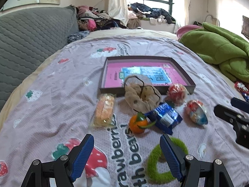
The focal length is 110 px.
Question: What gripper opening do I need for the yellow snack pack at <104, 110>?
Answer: Roughly 4.1 centimetres.

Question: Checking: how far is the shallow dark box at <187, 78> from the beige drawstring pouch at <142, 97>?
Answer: Roughly 21.5 centimetres.

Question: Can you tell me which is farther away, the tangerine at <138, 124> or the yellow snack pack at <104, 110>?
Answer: The yellow snack pack.

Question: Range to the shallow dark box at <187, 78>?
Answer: Roughly 34.0 centimetres.

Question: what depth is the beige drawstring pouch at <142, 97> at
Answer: Roughly 26.1 centimetres.

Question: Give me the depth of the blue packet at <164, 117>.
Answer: Roughly 20.1 centimetres.

